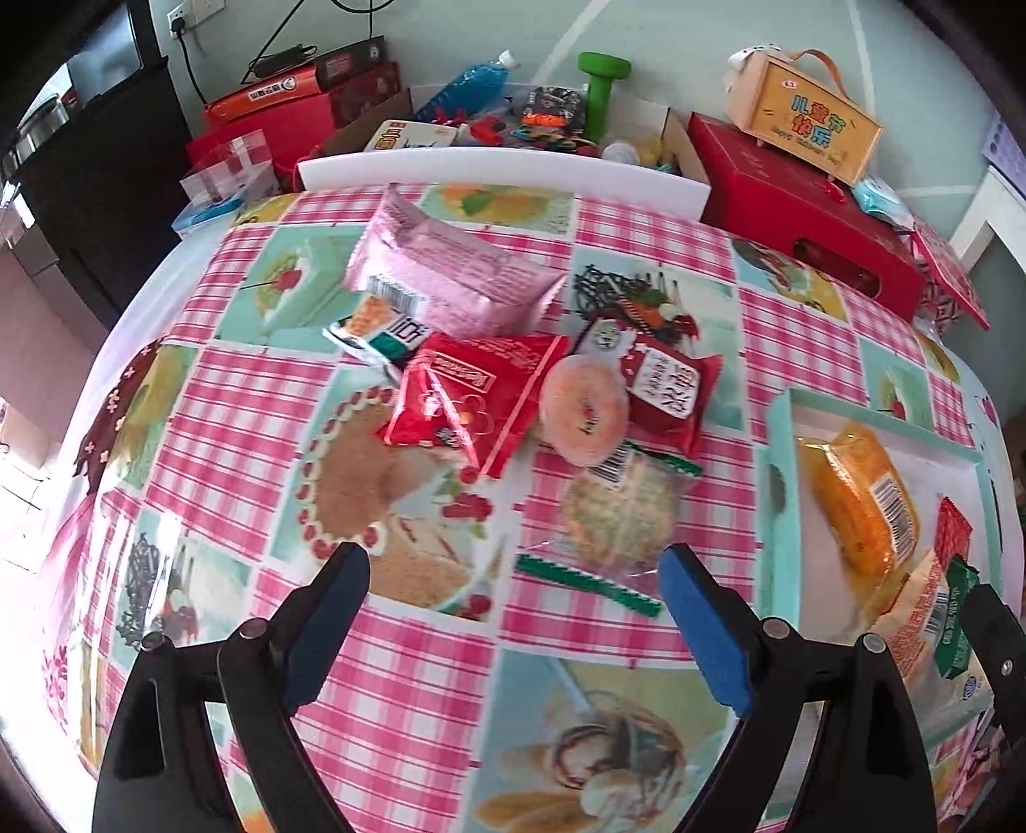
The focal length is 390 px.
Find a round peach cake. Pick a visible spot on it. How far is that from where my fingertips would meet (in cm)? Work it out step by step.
Where the fingertips would meet: at (510, 543), depth ≈ 13.1 cm
Round peach cake: at (584, 411), depth ≈ 16.6 cm
Forward = object depth − fingertip depth = 16.6 − 13.1 = 3.5 cm
Right of the fingertips ≈ 3.1 cm
Down from the fingertips ≈ -4.8 cm
Distance = √(forward² + right² + down²) = √(3.5² + 3.1² + (-4.8)²) = 6.7 cm
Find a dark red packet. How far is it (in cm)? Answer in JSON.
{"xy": [667, 391], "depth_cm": 18.5}
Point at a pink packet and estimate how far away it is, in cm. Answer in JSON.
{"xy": [449, 276], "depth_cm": 16.2}
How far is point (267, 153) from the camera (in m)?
0.361
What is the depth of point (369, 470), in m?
0.189
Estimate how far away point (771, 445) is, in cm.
19.2
